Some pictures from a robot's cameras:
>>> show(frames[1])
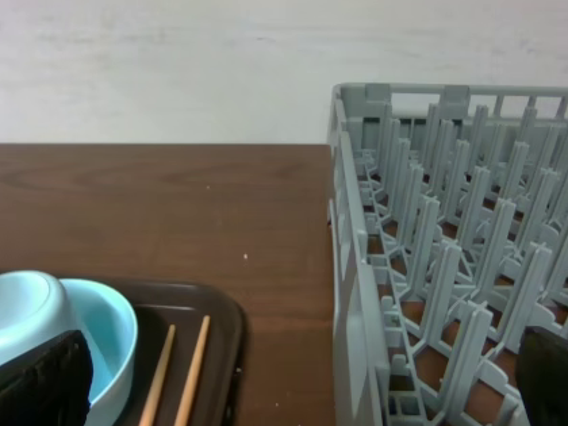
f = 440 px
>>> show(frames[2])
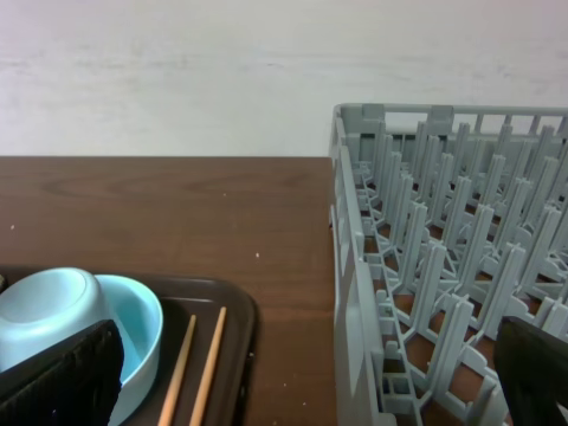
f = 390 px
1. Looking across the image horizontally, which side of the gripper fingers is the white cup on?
Left
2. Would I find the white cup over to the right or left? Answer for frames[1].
Left
